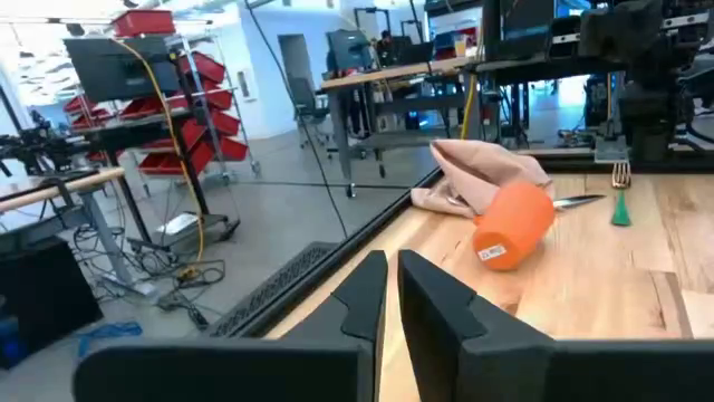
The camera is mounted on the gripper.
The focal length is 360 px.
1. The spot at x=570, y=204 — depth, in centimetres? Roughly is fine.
51
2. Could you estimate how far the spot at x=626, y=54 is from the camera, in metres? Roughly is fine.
0.46
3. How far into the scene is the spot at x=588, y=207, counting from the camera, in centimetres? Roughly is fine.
49
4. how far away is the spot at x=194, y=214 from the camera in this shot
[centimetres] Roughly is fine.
316
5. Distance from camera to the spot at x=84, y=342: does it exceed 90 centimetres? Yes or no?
Yes.
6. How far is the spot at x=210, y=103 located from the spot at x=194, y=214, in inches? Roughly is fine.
39
